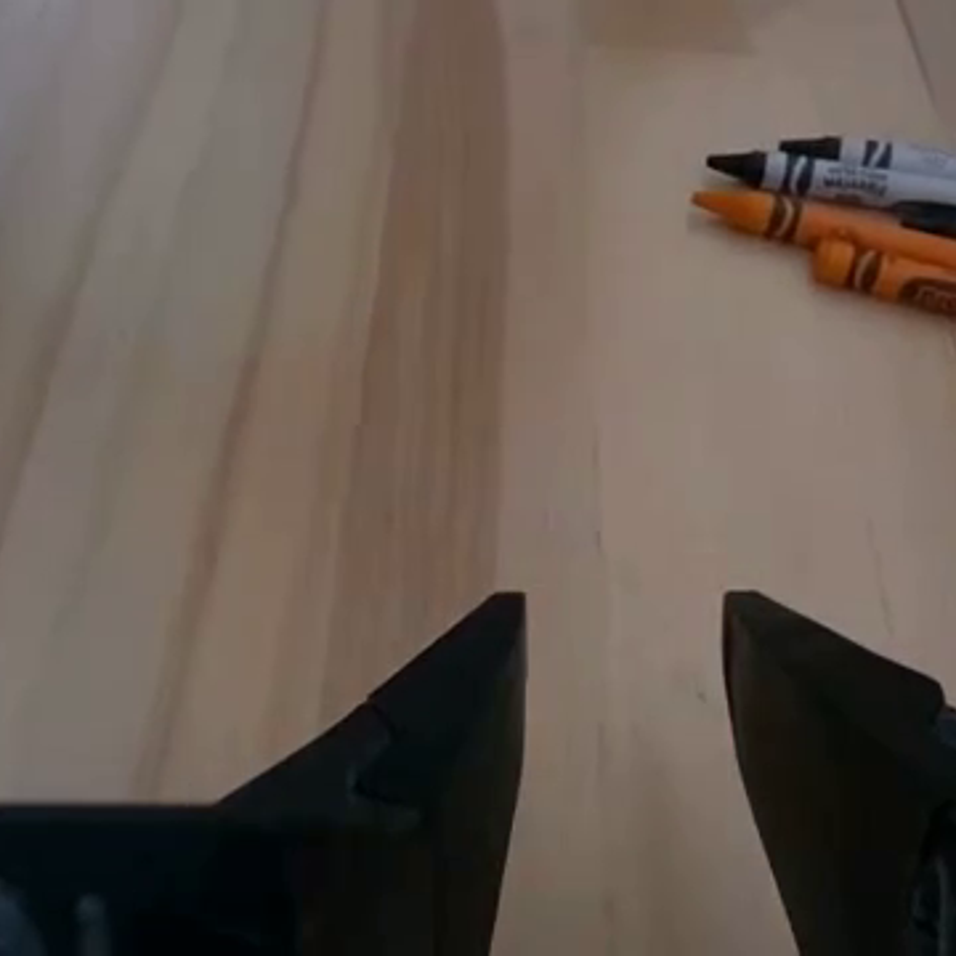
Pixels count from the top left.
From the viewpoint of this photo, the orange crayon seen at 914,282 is 184 millimeters away.
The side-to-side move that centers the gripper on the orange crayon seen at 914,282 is 65 millimeters right.
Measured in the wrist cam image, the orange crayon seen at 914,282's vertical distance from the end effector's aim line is 34 millimeters up.
